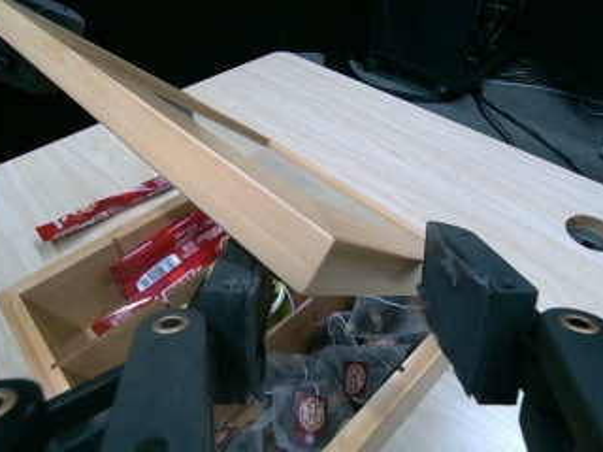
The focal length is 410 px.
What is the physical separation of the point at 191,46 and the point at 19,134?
60.6 cm

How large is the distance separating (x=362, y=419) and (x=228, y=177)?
0.563 feet

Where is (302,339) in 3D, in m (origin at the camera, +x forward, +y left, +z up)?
(0.274, -0.001, -0.076)

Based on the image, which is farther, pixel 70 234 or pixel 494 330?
pixel 70 234

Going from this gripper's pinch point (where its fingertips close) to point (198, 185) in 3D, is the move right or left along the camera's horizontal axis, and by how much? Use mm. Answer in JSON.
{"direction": "left", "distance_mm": 33}

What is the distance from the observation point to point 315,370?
245 millimetres

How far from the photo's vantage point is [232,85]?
0.624m

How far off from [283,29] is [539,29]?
1.165 metres

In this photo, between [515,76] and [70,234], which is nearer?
[70,234]

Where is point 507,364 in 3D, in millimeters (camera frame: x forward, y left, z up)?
(72, -37, -25)

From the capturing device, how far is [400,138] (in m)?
0.514

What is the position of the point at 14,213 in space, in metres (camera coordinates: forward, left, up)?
(0.437, 0.303, 0.013)

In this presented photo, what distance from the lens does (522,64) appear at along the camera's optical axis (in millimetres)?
2015

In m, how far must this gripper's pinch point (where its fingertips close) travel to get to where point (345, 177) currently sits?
0.358

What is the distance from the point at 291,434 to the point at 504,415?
0.160 meters

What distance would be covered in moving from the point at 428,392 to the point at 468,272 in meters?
0.249

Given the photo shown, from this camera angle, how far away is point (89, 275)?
0.302 meters

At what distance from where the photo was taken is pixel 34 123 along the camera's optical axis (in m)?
1.068

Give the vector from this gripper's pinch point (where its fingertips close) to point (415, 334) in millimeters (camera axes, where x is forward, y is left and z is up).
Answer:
(151, -62, -64)

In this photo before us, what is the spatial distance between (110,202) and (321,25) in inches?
64.40

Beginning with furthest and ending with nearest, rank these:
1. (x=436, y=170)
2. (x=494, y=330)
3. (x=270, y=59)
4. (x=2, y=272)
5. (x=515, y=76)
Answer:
(x=515, y=76) → (x=270, y=59) → (x=436, y=170) → (x=2, y=272) → (x=494, y=330)

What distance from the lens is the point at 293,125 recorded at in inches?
21.26

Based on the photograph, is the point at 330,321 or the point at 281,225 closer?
the point at 281,225

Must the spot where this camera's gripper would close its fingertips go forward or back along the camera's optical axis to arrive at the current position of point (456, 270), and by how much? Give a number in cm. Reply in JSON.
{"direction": "back", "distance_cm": 3.2}

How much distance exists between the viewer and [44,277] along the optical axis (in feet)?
0.923

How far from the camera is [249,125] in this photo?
1.788 ft

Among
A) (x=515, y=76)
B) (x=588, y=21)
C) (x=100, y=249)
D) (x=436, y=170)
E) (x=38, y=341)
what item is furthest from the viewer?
(x=515, y=76)
